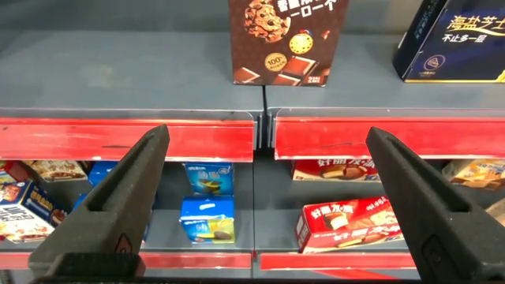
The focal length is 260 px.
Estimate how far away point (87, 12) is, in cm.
34.1
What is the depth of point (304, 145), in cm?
23.8
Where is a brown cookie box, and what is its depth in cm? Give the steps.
Pixel: (285, 30)
Opposite edges: (231, 42), (337, 42)
Size in pixels = 337 − 231 = 106 px
Real size ≈ 9.0 cm
Distance from the camera = focal length × real size / size in pixels = 260 × 9.0 / 106 = 22.1 cm
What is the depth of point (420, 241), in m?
0.085
